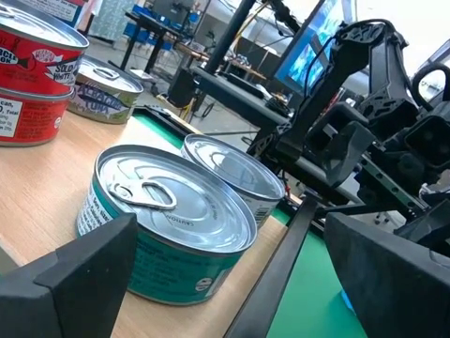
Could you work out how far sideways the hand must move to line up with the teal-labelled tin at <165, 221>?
2.7 centimetres to the left, roughly.

